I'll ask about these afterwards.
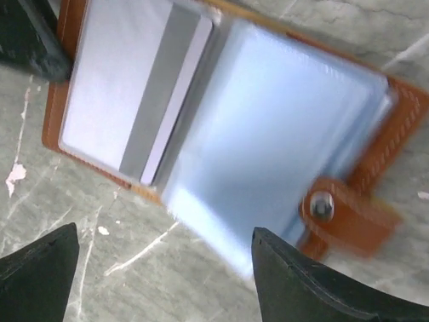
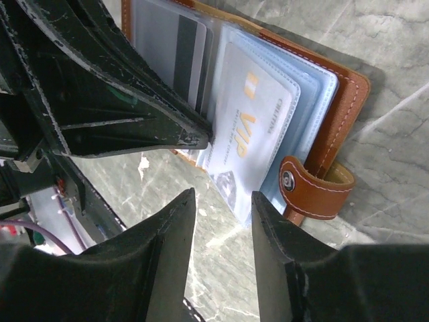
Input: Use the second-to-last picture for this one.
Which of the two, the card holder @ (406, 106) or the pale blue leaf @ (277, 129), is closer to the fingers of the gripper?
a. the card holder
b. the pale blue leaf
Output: b
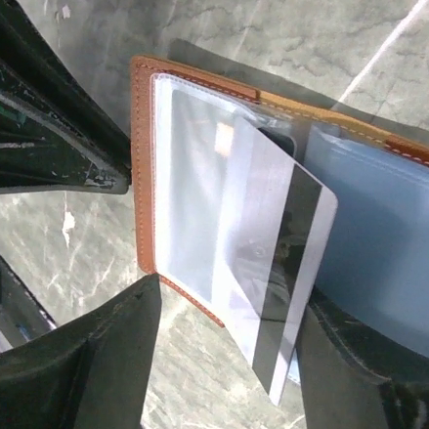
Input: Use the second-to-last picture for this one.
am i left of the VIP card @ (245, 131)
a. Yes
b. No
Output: a
